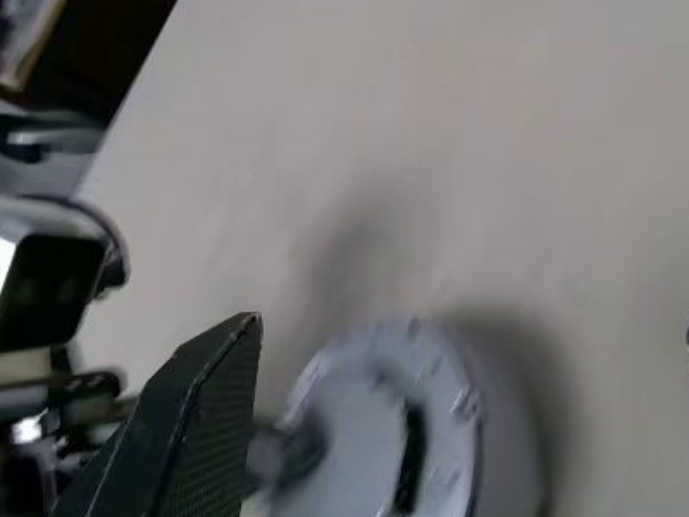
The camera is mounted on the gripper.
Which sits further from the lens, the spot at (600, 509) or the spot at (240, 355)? the spot at (600, 509)
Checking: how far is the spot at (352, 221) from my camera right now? about 29.9 cm
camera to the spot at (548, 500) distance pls about 17.4 cm
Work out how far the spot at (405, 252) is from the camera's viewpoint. about 26.1 cm
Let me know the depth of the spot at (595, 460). about 16.7 cm
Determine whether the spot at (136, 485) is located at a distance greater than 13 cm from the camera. nope
